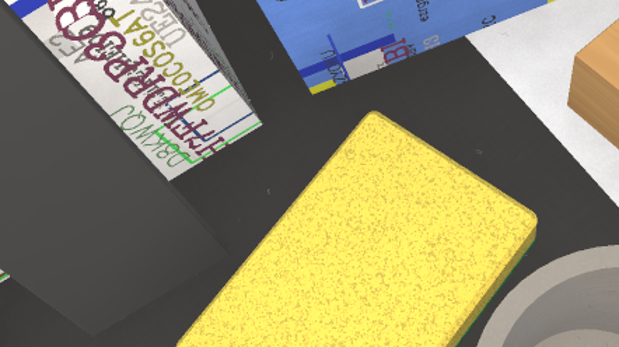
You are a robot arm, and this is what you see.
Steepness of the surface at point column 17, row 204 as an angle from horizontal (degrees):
68
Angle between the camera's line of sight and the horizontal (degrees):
63
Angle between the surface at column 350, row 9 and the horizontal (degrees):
90
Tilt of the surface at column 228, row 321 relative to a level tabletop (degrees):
0
